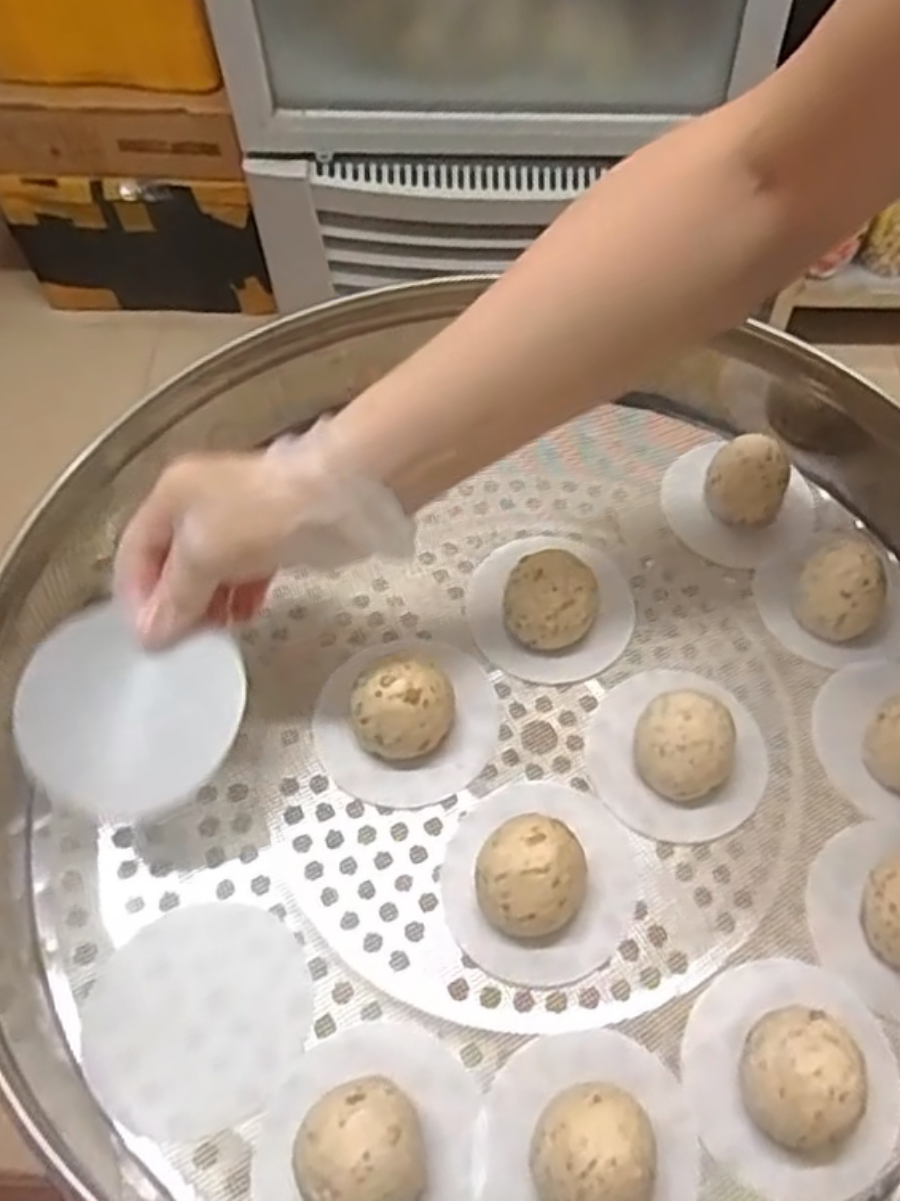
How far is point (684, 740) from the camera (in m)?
0.443
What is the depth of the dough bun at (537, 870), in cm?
42.4
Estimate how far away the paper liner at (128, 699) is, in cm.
40.5
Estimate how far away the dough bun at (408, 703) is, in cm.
46.4
